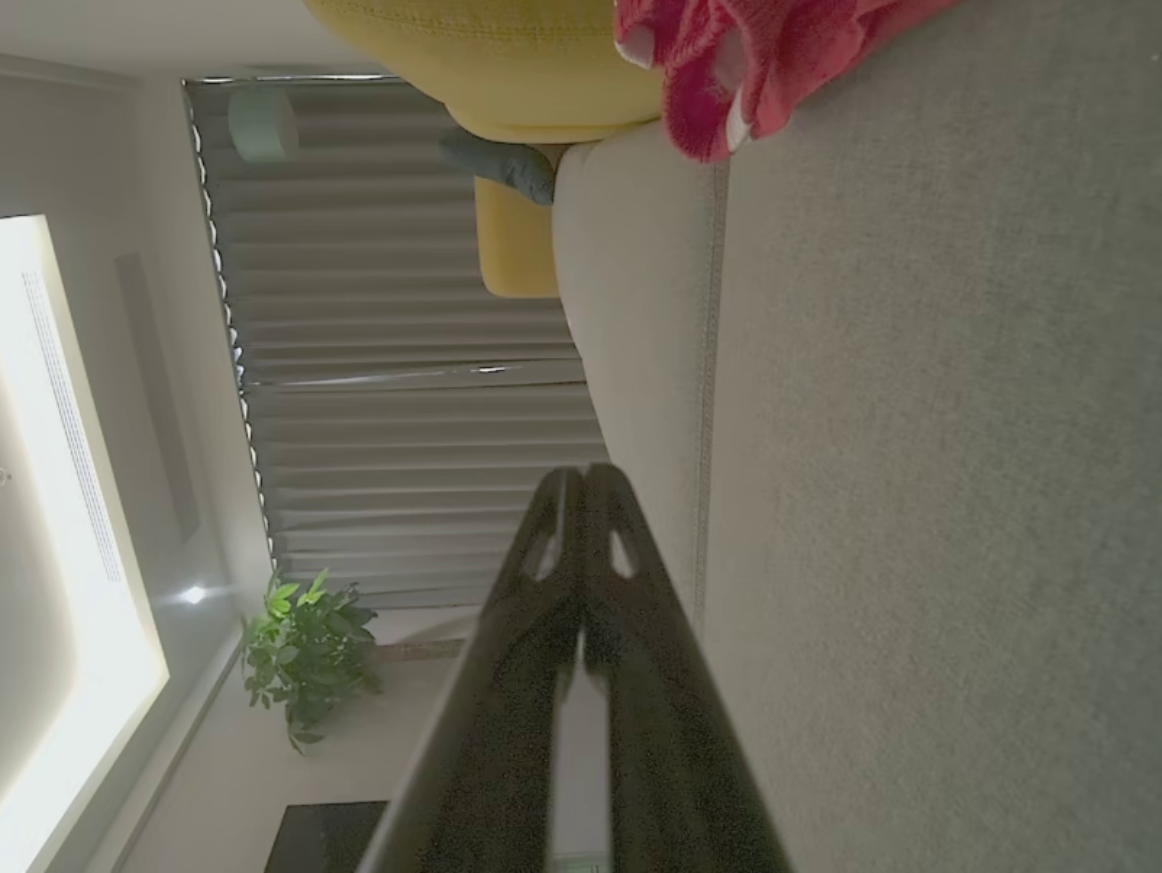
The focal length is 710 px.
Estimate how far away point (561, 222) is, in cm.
219.8
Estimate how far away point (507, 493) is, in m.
4.260
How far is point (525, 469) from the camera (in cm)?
416.3
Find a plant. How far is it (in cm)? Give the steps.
Position in the image: (309, 644)
Edges: (251, 697), (361, 606)
Size in pixels = √((361 - 251)² + (697 - 606)²) = 143 px
Actual size ≈ 66.8 cm
Distance = focal length × actual size / size in pixels = 710 × 66.8 / 143 = 331.7 cm
